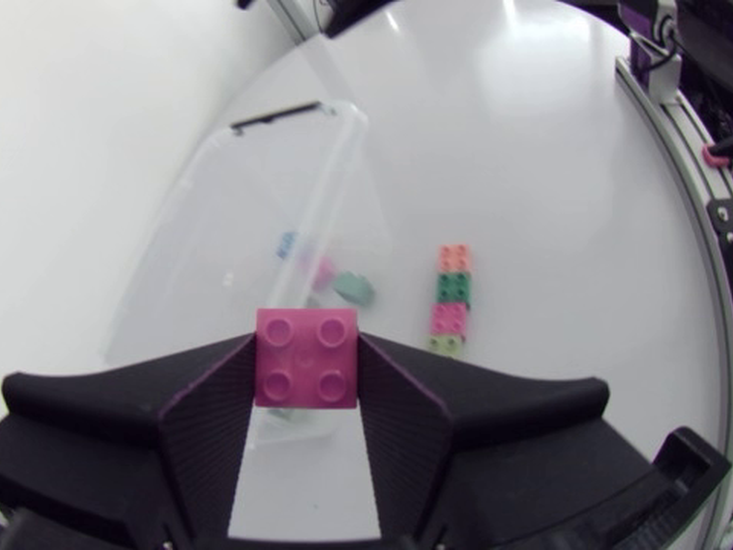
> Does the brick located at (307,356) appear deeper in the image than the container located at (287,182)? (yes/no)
No
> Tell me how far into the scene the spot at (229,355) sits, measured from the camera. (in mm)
~76 mm
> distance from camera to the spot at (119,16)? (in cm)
~46 cm
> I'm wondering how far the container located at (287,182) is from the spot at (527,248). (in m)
~0.27 m
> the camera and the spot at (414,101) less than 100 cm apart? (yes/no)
Yes
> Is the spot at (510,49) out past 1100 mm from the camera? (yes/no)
No
